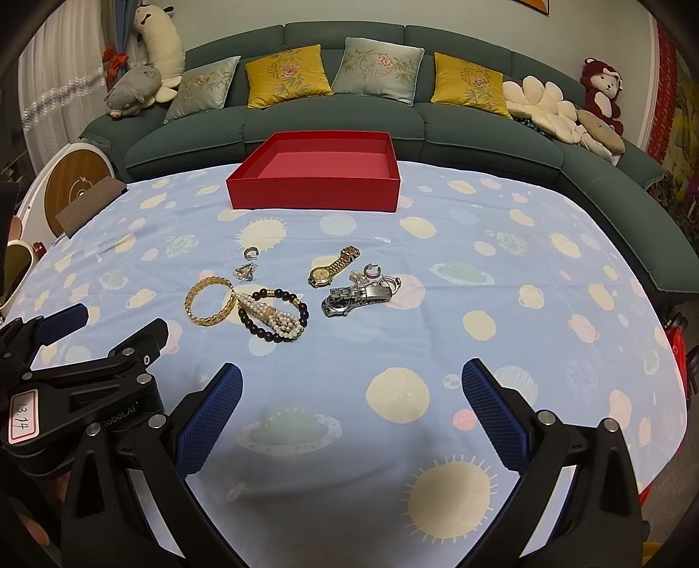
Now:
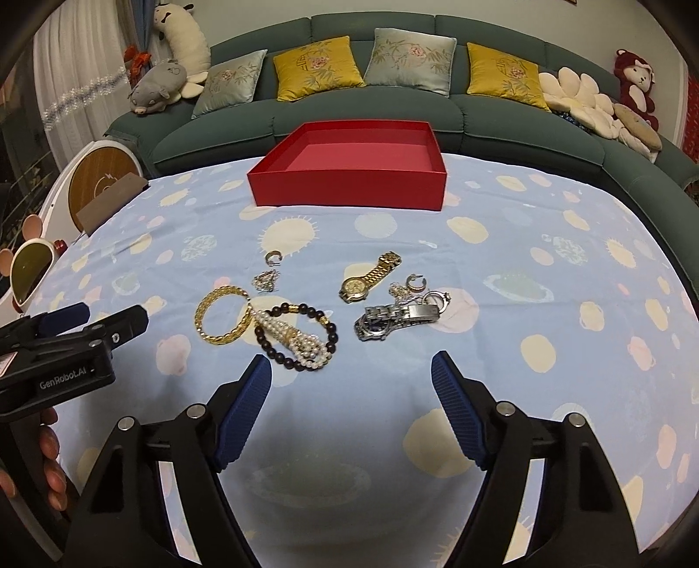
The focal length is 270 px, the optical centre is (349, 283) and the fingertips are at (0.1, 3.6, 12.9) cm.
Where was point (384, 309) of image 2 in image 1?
[346, 290]
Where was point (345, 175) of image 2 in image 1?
[311, 182]
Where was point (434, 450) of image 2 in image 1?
[394, 401]
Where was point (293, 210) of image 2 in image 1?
[266, 212]
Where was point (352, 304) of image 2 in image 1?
[319, 289]
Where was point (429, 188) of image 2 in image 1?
[384, 192]
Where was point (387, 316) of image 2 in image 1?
[348, 295]
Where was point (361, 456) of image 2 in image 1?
[332, 408]
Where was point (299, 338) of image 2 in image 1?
[276, 315]
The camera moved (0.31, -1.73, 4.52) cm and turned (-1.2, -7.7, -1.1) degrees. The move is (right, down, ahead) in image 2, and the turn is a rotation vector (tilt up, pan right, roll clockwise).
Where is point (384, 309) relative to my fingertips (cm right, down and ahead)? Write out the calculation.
Match in image 1: (346, 290)
Lens distortion: small
Corrected for the turn = (346, 290) rotated by (1.2, 7.7, 1.1) degrees = (382, 285)
Disparity in y = 285 − 309 = -24 px
Pixels from centre = 285 − 283 = 2 px
Depth = (focal length × move down − pixels from centre × move ahead) ÷ disparity = (270 × (-1.73) − 2 × 4.52) ÷ (-24) = (-467.1 − 9.04) ÷ (-24) = -476.14 ÷ (-24) = 19.8 cm
Right of the camera = (x − centre x) × depth ÷ focal length = (384 − 349) × 19.8 ÷ 270 = 2.6 cm
Down from the camera = (y − centre y) × depth ÷ focal length = (309 − 283) × 19.8 ÷ 270 = 1.9 cm
Offset = (right, down, depth) − fingertips = (2.6, 1.9, 19.8) − (0.1, 3.6, 12.9) = (2.5, -1.7, 6.9) cm
Between the fingers? no
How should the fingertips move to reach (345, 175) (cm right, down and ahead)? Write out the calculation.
Match in image 1: (311, 182)
Lens distortion: small
Corrected for the turn = (311, 182) rotated by (1.2, 7.7, 1.1) degrees = (349, 176)
Disparity in x = 349 − 345 = 4 px, too small to triangulate
Depth by eye ≈ 28.3 cm
Right of the camera ≈ -0.4 cm
Down from the camera ≈ -12.0 cm
Offset = (right, down, depth) − fingertips = (-0.4, -12.0, 28.3) − (0.1, 3.6, 12.9) = (-0.5, -15.6, 15.4) cm
Between the fingers? no
